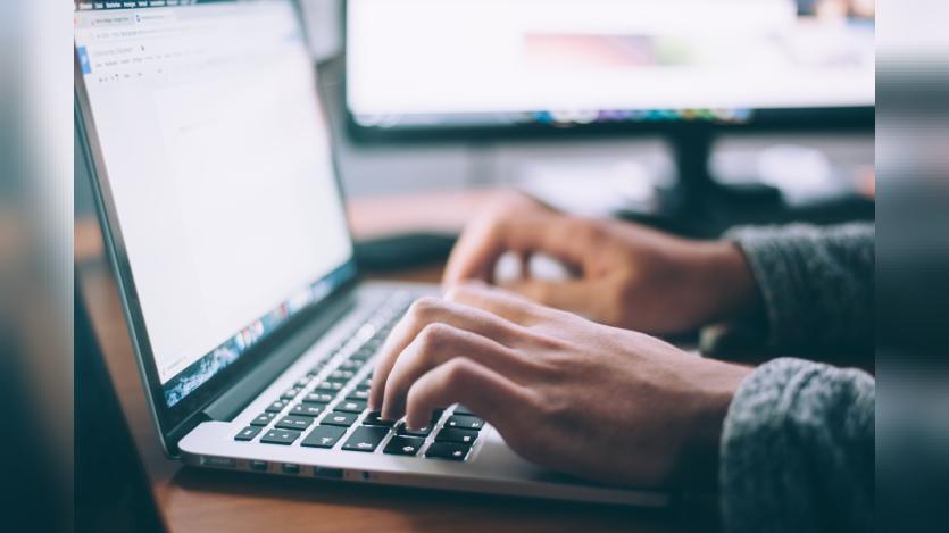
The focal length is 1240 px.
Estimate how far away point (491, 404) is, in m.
0.569
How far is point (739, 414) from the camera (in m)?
0.558
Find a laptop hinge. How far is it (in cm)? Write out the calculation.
Position in the image: (279, 360)
Edges: (209, 419), (355, 292)
Apparent span = sqrt((355 - 209)^2 + (419 - 292)^2) = 194 px
Actual span: about 10.8 cm
Distance from the camera = focal length * actual span / apparent span = 1240 * 10.8 / 194 = 69.0 cm
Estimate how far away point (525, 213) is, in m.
0.845
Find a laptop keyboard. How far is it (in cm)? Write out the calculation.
Position in the image: (348, 409)
Edges: (273, 400), (482, 421)
Apparent span = sqrt((482 - 273)^2 + (421 - 400)^2) = 210 px
Actual span: about 10.5 cm
Distance from the camera = focal length * actual span / apparent span = 1240 * 10.5 / 210 = 62.0 cm
